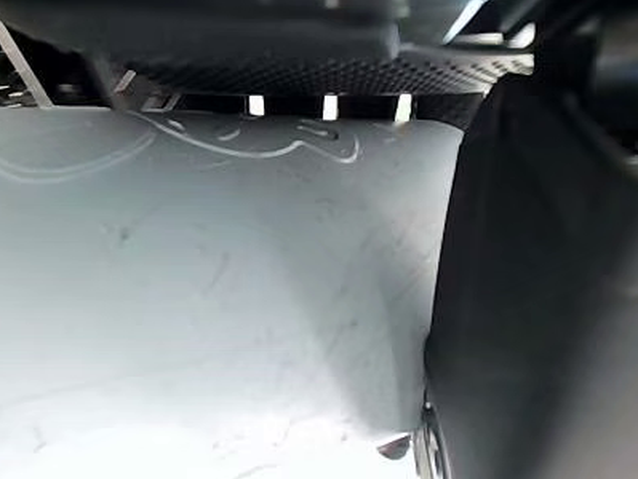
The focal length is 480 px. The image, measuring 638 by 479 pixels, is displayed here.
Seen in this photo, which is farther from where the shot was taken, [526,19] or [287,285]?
[287,285]

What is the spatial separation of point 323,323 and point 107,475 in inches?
1.44

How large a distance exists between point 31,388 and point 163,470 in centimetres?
2.1

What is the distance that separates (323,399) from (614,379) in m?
0.039

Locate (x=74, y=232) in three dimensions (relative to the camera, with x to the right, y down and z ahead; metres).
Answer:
(-0.035, -0.001, 0.068)

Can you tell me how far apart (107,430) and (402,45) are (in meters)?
0.064

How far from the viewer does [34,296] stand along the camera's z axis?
2.52 inches

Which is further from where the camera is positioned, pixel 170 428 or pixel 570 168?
pixel 170 428

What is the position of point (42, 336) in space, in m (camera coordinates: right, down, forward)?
(-0.037, 0.013, 0.063)

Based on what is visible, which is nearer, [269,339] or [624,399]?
[624,399]

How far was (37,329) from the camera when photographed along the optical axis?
0.063 m

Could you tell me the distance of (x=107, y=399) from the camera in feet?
0.212

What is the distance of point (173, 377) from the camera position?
0.221 feet

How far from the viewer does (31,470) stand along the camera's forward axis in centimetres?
6.3

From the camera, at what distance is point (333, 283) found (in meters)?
0.076

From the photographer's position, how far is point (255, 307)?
72mm

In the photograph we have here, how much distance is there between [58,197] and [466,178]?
0.190 feet

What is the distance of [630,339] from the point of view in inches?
1.88

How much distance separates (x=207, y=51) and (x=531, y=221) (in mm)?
44

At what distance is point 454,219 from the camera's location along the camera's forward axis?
6.5cm

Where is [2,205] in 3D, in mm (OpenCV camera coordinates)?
(-45, -5, 67)
